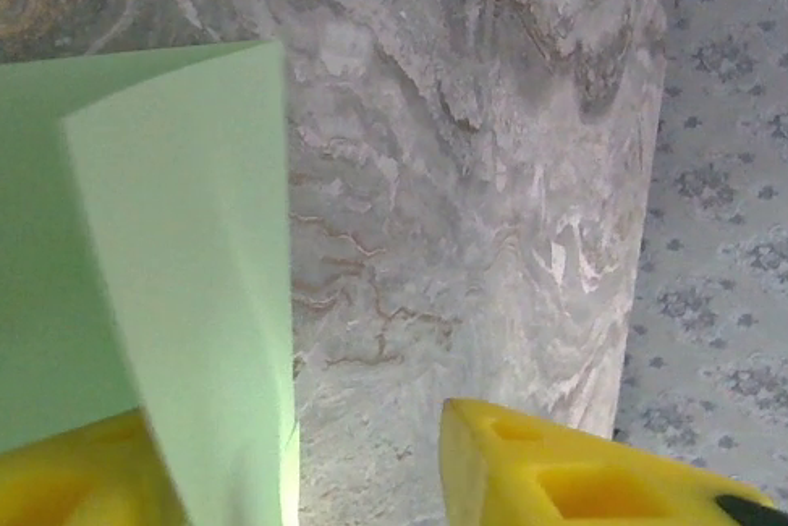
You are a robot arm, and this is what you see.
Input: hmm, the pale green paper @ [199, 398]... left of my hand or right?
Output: Left.
